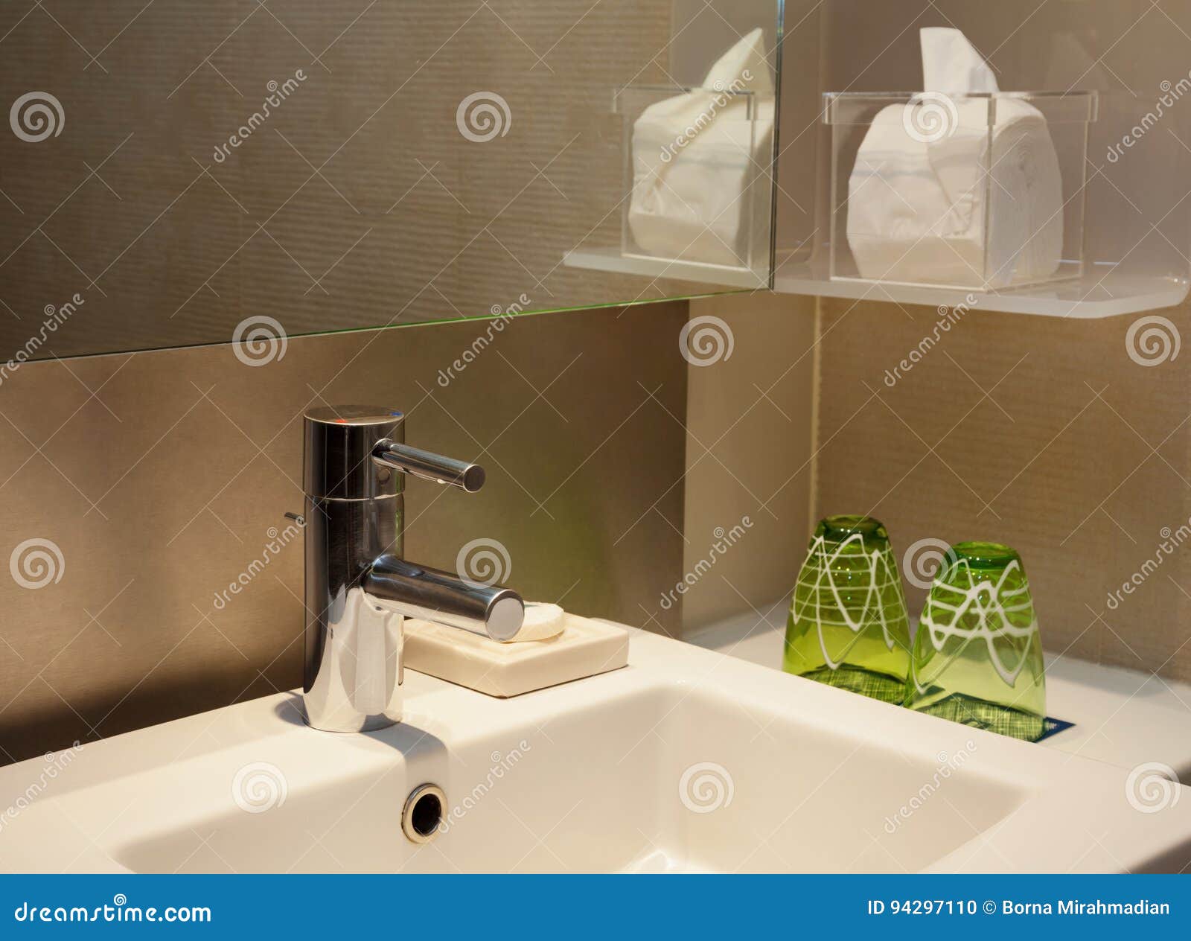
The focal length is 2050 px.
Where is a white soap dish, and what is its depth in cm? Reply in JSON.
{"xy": [515, 658], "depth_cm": 111.6}
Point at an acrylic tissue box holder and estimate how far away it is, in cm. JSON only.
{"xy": [956, 187], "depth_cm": 117.2}
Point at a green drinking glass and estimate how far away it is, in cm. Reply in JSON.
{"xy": [979, 645], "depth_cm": 114.7}
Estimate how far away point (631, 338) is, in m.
1.294
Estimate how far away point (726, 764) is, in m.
1.130
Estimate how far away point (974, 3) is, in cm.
126.3
